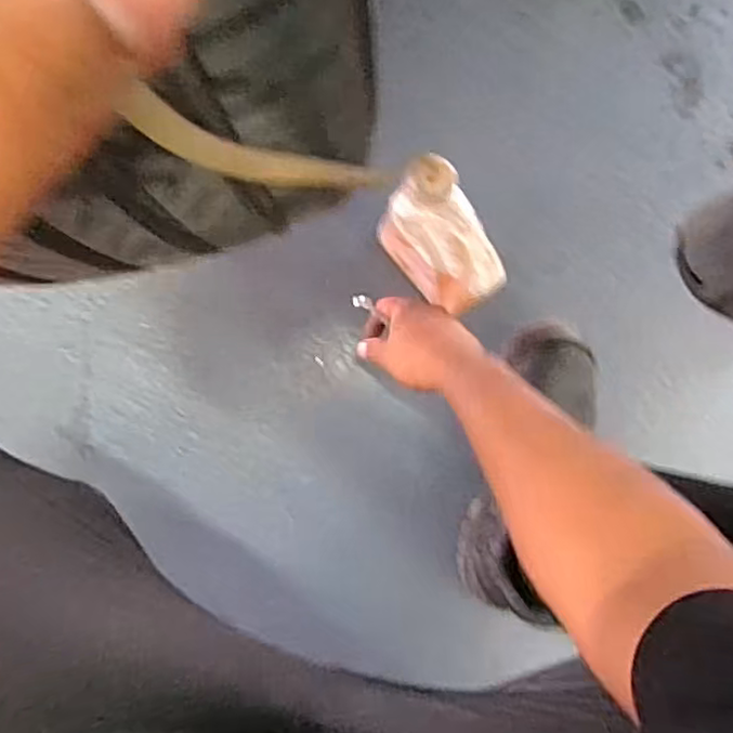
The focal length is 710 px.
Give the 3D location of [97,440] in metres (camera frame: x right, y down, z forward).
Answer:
(-0.287, 0.075, 0.780)

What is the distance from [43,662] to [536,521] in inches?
11.97

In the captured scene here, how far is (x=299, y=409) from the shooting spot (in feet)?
2.640

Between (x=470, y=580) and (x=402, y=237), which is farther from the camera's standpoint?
(x=470, y=580)

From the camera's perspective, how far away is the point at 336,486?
31.37 inches

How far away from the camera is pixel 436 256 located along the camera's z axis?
0.671 meters

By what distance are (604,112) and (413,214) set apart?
35.2 cm

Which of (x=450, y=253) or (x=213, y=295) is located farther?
(x=213, y=295)

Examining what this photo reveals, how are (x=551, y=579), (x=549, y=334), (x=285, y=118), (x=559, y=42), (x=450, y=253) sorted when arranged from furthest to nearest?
(x=559, y=42), (x=549, y=334), (x=450, y=253), (x=551, y=579), (x=285, y=118)

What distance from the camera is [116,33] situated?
9.1 cm

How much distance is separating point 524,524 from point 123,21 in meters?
0.404

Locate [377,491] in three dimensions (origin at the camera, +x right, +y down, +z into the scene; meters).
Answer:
(0.012, 0.130, 0.787)

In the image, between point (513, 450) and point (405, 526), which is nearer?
point (513, 450)

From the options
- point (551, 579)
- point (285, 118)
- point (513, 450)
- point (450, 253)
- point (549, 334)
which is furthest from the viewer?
point (549, 334)

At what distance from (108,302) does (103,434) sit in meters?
0.143

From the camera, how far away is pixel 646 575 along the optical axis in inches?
13.98

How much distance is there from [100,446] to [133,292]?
0.168m

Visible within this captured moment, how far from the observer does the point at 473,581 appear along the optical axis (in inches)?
29.79

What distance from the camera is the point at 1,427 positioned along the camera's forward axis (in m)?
0.740

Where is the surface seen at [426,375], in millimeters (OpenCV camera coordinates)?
(50, 5, 594)

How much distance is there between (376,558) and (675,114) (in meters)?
0.622

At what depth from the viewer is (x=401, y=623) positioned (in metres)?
0.761

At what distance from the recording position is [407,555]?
77.2 centimetres
